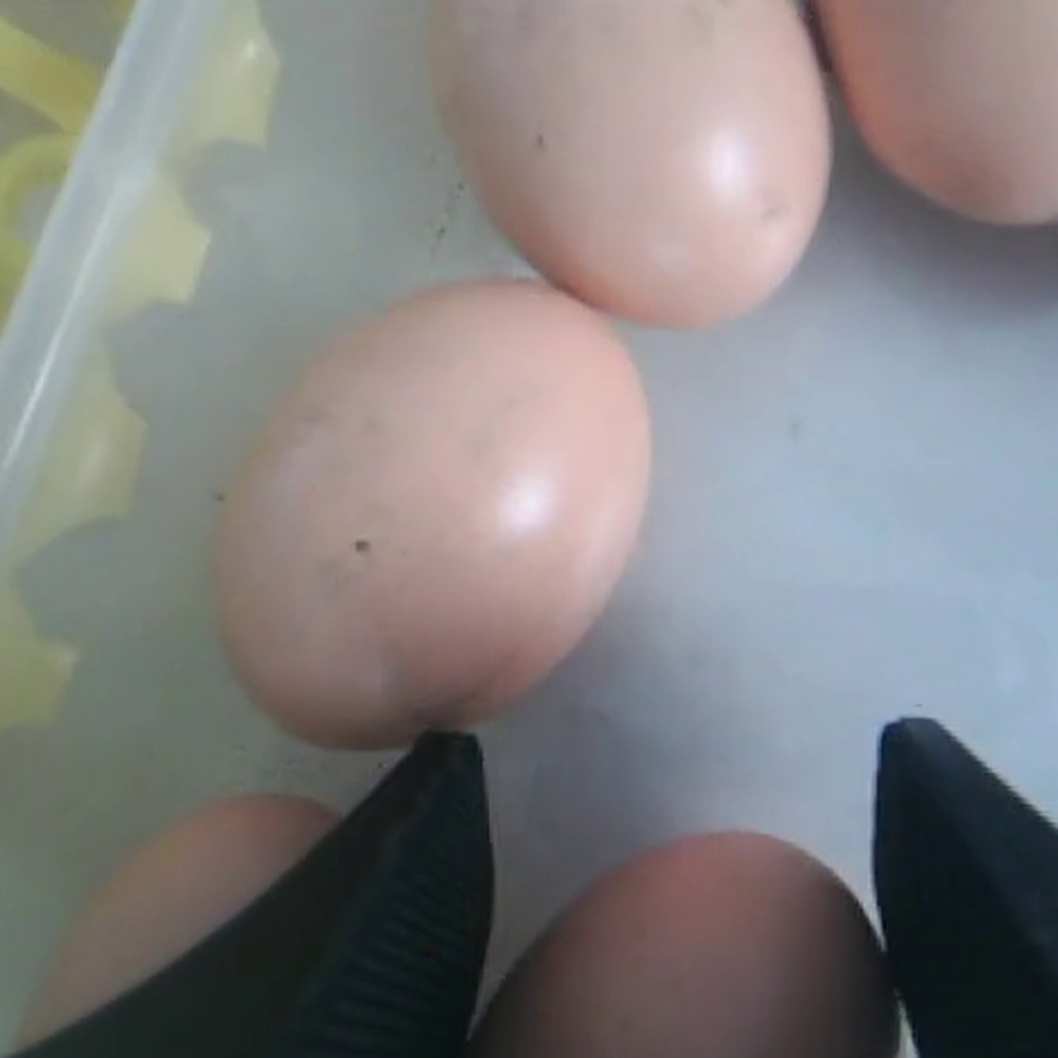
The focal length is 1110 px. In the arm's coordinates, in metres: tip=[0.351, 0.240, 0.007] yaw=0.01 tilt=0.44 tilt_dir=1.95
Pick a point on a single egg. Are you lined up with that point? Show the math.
Single egg: at (692, 963)
Spot straight below the gripper: (679, 813)
Gap right in the image ~ 0.005 m
Gap up in the image ~ -0.007 m
Image right, in the arm's axes = (cos(yaw), sin(yaw)) = (cos(0.01), sin(0.01)) = (1.000, 0.010)
Image up, in the arm's axes = (-sin(yaw), cos(yaw)) = (-0.010, 1.000)
Move = gap right * image right + gap up * image up = 0.005 * (1.000, 0.010) + (-0.007) * (-0.010, 1.000) = (0.005, -0.007) m
New position = tip + move = (0.351, 0.240) + (0.005, -0.007) = (0.356, 0.233) m
Distance to move = sqrt(0.005**2 + (-0.007)**2) = 0.009 m
Lined up (within 0.02 m)? 0.009 < 0.02, so yes
